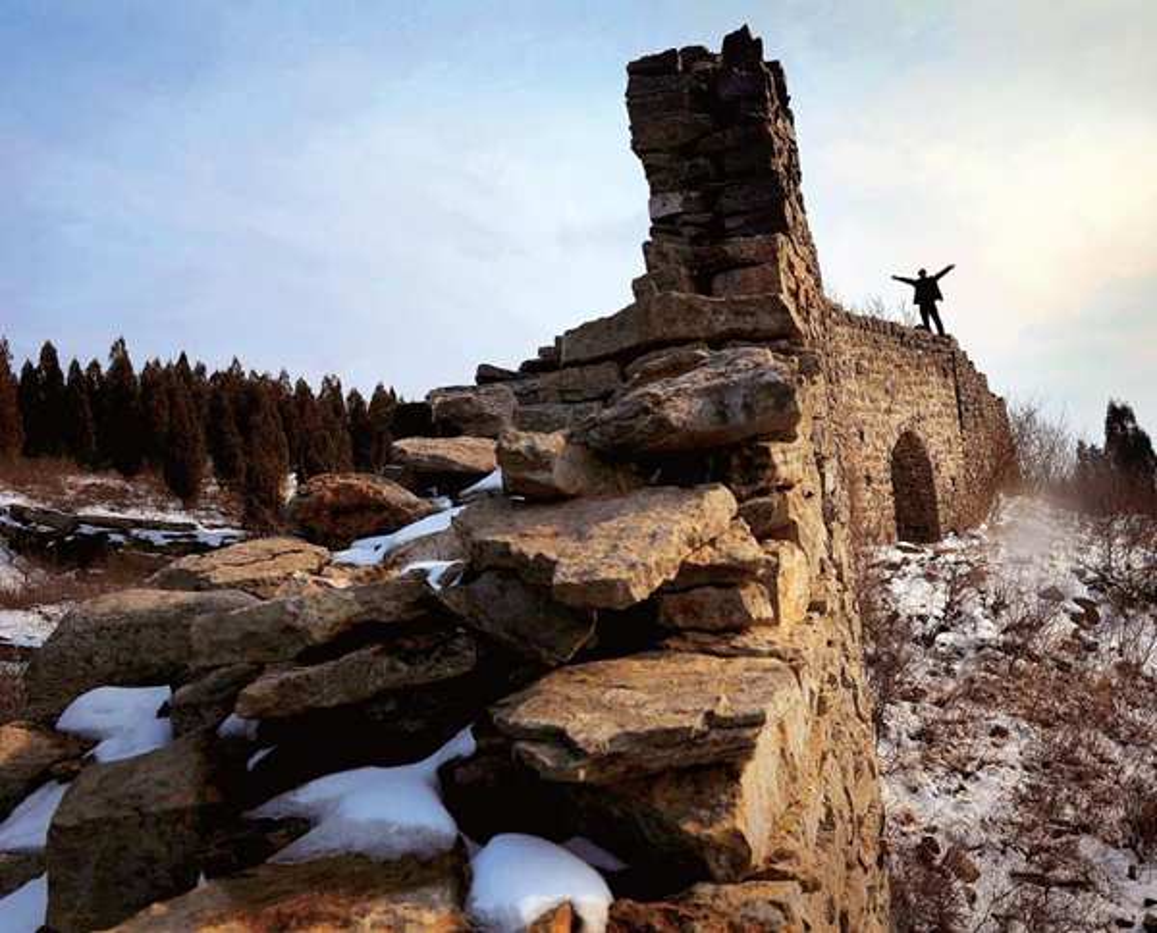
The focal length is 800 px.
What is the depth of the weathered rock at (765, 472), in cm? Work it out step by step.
Endpoints: (726, 475), (814, 457)
Real size ~ 33.9 cm
Size in pixels = sqrt((814 - 726)**2 + (475 - 457)**2) = 90 px
Depth = focal length * real size / size in pixels = 800 * 33.9 / 90 = 301.3 cm
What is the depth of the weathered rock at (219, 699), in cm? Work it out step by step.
Endpoints: (168, 714), (260, 668)
Real size ~ 35.2 cm
Size in pixels = sqrt((260 - 168)**2 + (714 - 668)**2) = 103 px
Depth = focal length * real size / size in pixels = 800 * 35.2 / 103 = 273.4 cm
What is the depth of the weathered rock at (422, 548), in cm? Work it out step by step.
Endpoints: (383, 566), (460, 540)
Real size ~ 36.8 cm
Size in pixels = sqrt((460 - 383)**2 + (566 - 540)**2) = 81 px
Depth = focal length * real size / size in pixels = 800 * 36.8 / 81 = 363.5 cm
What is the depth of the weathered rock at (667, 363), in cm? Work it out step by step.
Endpoints: (624, 375), (710, 350)
Real size ~ 39.1 cm
Size in pixels = sqrt((710 - 624)**2 + (375 - 350)**2) = 90 px
Depth = focal length * real size / size in pixels = 800 * 39.1 / 90 = 347.6 cm
